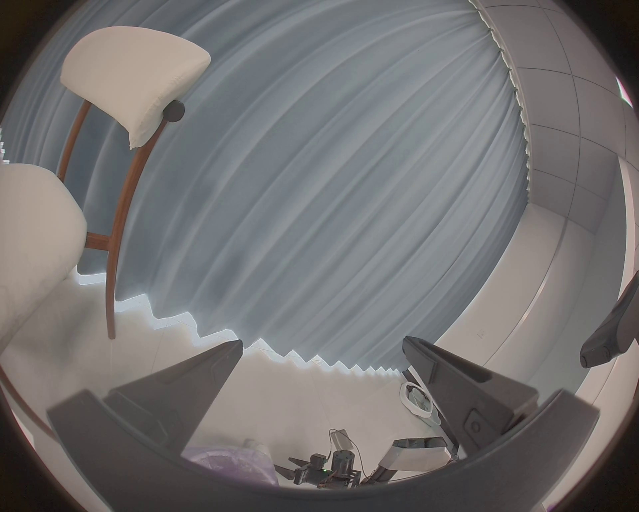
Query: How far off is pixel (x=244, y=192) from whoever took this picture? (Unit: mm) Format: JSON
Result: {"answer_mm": 470}
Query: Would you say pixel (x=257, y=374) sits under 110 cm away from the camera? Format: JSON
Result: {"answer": true}
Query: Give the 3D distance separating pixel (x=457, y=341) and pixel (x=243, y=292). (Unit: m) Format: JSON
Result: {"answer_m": 2.227}
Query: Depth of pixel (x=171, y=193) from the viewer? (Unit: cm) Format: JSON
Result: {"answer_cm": 39.2}
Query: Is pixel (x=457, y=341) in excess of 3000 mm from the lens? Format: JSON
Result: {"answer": false}
